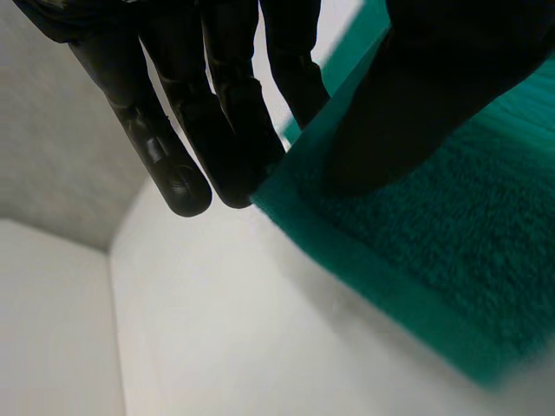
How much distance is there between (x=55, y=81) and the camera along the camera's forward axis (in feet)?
1.839

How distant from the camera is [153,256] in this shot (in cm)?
51.2

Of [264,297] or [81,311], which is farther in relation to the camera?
[81,311]

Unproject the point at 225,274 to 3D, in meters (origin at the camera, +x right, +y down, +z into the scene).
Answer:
(-0.056, 0.068, 0.364)

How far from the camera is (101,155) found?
0.633m

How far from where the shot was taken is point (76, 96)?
1.908 feet

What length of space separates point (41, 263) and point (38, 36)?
35.8 centimetres

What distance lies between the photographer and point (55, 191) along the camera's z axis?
62.1cm

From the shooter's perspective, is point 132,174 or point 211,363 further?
point 132,174

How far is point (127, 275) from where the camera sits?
547 millimetres

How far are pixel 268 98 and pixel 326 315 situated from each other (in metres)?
0.327

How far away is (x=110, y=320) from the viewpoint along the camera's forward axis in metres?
0.501

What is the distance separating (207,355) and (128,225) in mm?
411

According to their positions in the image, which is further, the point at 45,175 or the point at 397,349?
the point at 45,175

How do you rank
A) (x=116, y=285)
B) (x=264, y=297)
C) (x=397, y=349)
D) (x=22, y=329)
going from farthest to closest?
(x=116, y=285), (x=22, y=329), (x=264, y=297), (x=397, y=349)

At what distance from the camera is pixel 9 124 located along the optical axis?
55.4 cm

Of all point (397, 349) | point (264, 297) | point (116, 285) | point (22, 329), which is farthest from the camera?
point (116, 285)

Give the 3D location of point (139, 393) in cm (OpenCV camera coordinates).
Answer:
(-15.7, 20.6, 38.1)

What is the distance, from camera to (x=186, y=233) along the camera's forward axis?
46.9cm

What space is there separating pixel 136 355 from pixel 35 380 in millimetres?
101

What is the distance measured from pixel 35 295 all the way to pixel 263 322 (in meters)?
0.368

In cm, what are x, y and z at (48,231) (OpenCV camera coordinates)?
(-43.2, 3.9, 63.4)

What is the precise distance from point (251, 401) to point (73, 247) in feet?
1.710
